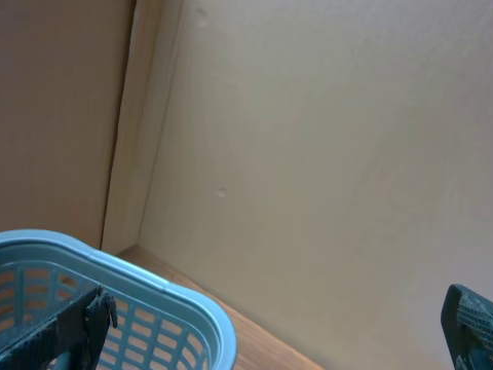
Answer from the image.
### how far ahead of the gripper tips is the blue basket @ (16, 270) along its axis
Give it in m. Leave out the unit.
0.227

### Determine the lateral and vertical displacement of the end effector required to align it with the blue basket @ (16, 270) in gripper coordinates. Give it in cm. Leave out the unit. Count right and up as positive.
(-29.9, -18.3)

